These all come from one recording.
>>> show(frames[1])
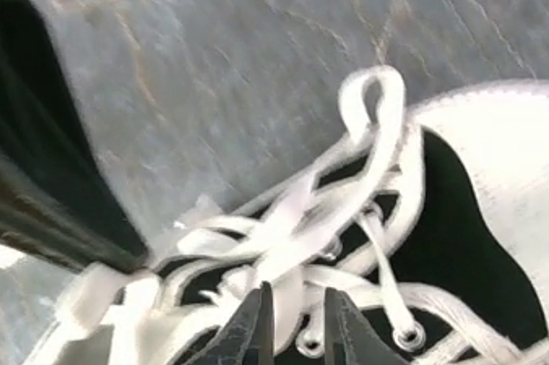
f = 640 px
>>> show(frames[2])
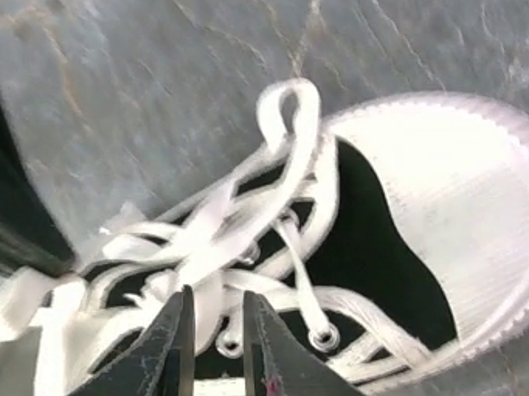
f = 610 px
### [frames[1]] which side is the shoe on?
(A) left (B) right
(B)

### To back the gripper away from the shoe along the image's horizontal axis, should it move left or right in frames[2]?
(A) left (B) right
(A)

